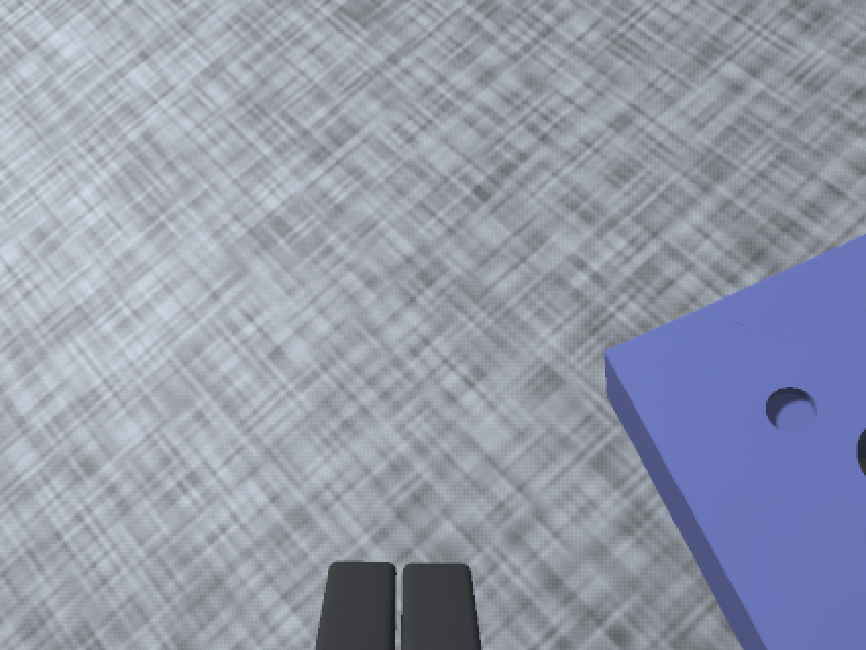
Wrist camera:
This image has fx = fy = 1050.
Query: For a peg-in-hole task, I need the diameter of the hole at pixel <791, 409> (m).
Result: 0.013
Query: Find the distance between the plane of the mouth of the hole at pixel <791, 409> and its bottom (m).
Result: 0.004
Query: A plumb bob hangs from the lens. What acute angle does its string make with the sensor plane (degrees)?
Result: 62
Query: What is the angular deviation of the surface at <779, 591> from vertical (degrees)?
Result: 90
